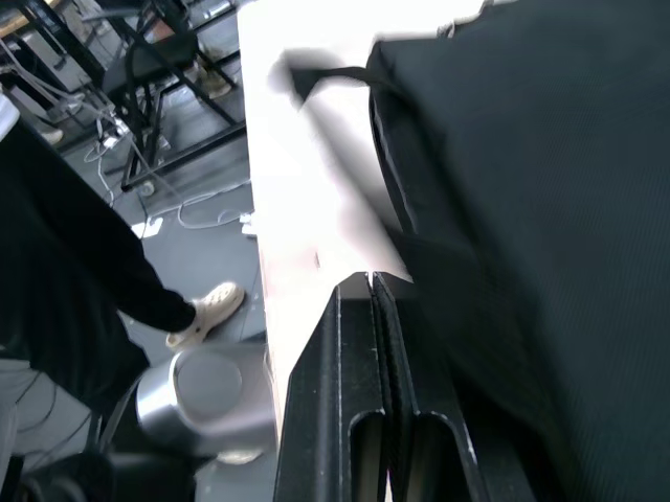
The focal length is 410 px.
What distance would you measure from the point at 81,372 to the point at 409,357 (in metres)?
0.88

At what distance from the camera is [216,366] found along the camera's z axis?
37.5 centimetres

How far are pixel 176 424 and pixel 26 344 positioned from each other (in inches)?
20.88

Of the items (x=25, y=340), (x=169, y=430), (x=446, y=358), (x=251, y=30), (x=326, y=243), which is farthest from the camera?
(x=25, y=340)

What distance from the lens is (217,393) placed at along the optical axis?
36.1 centimetres

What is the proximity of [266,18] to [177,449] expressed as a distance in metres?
0.44

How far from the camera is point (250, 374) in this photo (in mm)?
391

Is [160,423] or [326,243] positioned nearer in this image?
[326,243]

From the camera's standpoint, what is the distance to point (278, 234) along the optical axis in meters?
0.25

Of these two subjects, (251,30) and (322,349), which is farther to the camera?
(251,30)

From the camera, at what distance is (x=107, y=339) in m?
0.78

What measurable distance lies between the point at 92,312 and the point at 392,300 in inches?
32.58

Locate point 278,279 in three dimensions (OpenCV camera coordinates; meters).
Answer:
(-0.031, 0.017, 0.227)

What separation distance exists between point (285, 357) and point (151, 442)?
0.20m

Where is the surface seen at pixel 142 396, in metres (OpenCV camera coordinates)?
(-0.163, 0.126, 0.346)

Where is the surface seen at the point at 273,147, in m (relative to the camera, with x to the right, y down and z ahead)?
(-0.045, -0.076, 0.307)

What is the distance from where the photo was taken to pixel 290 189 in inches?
10.67

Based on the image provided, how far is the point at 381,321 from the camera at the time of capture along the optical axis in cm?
7.5

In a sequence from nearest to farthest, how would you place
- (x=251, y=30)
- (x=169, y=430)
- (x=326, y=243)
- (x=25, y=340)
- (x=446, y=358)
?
(x=446, y=358)
(x=326, y=243)
(x=169, y=430)
(x=251, y=30)
(x=25, y=340)

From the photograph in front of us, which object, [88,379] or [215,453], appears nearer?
[215,453]

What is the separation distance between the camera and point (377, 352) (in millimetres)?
67

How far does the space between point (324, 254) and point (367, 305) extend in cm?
15.0

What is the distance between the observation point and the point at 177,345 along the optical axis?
1262 millimetres
